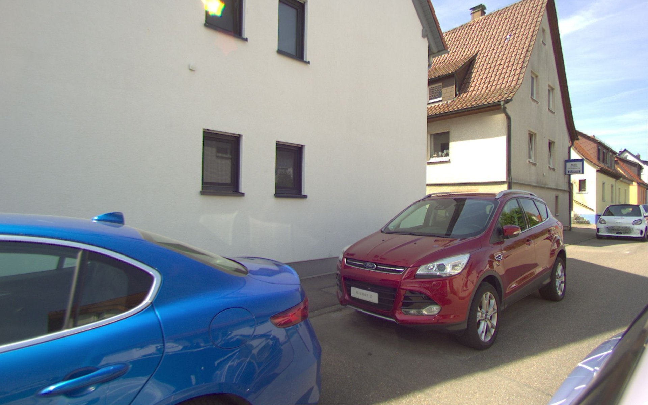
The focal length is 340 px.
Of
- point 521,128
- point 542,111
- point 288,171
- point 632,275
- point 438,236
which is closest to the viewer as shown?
point 438,236

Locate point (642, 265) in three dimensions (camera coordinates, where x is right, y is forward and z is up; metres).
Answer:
(7.83, 8.13, -1.55)

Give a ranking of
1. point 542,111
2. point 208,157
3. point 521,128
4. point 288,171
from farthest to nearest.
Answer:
point 542,111, point 521,128, point 288,171, point 208,157

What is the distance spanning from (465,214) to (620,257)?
20.9 ft

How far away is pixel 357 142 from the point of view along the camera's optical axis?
24.6 feet

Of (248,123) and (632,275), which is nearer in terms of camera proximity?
(248,123)

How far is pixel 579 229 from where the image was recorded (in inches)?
723

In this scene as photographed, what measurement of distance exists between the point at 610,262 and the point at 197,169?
10.1 m

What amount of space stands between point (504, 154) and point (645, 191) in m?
40.3

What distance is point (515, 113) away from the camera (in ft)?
43.8

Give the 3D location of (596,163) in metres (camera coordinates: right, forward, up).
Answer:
(19.39, 23.46, 2.40)

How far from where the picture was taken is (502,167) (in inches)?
509

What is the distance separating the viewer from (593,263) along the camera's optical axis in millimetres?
8423

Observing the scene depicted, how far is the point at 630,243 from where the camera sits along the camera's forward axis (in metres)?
12.6

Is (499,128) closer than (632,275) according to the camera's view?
No

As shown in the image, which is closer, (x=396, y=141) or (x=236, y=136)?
(x=236, y=136)

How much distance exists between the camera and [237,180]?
5732 millimetres

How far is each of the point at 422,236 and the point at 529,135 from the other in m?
13.2

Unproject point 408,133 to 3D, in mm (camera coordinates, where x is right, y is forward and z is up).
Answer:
(2339, 8773, 1636)

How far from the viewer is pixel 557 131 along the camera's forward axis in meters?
16.9

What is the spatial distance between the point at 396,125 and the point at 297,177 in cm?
328

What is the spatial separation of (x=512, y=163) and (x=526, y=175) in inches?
75.2

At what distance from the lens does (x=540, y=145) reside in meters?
15.2
